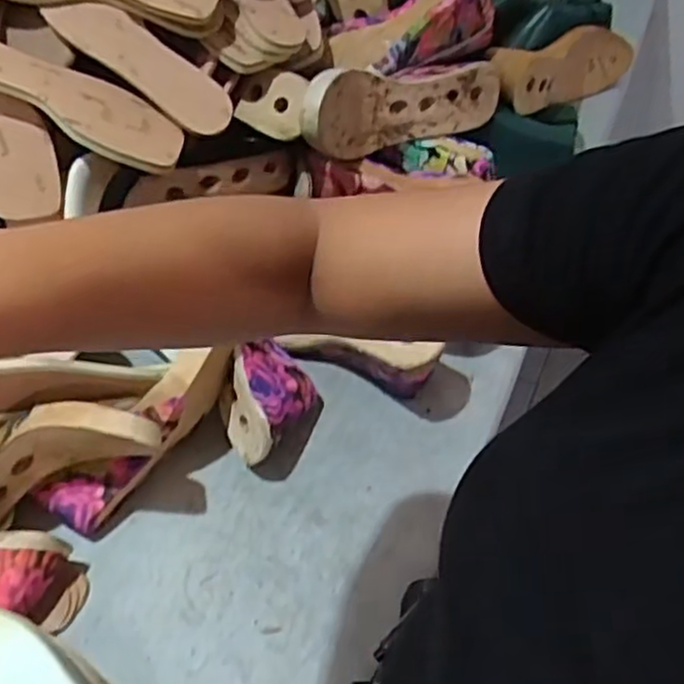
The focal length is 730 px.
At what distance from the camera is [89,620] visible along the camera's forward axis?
1.978 ft

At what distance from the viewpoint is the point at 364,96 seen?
0.711 metres

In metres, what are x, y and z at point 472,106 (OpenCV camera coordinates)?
(0.135, -0.244, 0.768)

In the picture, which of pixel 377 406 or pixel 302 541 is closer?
pixel 302 541

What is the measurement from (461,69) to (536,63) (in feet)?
0.376

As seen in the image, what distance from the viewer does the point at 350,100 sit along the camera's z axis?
69.9cm

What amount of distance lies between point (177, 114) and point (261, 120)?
0.083 m

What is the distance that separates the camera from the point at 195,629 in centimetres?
59.5

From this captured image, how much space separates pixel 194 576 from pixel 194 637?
52 mm

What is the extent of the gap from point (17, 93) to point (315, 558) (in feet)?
1.596

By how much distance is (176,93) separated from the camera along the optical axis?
674 millimetres

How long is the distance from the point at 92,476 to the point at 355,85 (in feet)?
1.424

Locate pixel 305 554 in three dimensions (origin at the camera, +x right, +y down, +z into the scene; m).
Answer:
(-0.032, 0.185, 0.627)

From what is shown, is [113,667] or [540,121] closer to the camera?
[113,667]

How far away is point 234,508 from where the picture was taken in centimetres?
64.8

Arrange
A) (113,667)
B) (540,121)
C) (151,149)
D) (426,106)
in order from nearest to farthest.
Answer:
(113,667), (151,149), (426,106), (540,121)

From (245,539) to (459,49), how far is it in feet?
1.888

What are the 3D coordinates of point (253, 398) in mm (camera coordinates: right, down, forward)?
(-77, 50, 632)

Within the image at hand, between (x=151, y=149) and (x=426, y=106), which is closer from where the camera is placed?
(x=151, y=149)

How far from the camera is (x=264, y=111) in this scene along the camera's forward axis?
716 millimetres

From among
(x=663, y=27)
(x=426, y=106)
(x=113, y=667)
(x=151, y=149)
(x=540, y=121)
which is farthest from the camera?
(x=663, y=27)

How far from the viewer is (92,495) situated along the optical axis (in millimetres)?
625

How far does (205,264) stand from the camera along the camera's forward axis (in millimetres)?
315
